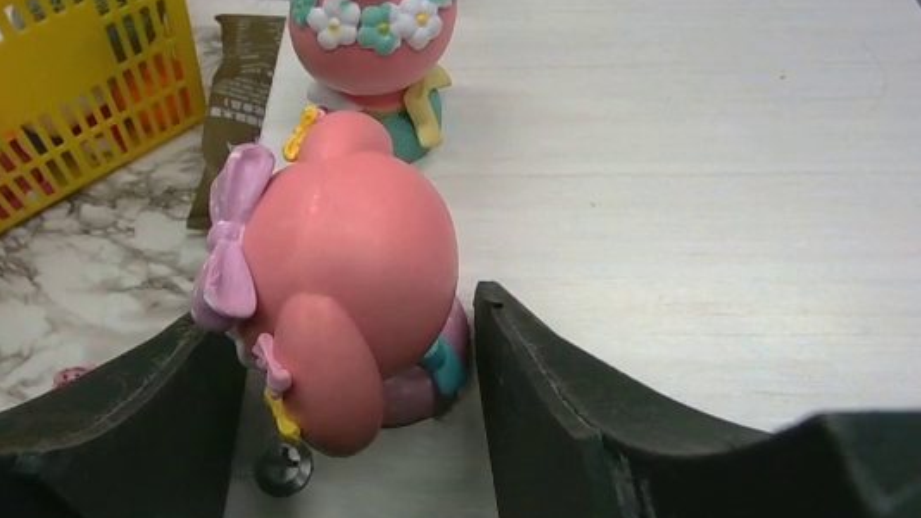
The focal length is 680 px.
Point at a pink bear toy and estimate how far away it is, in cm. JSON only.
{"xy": [332, 271], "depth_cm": 9.9}
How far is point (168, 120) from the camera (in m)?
0.65
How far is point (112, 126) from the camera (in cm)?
62.4
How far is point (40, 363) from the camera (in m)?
0.54
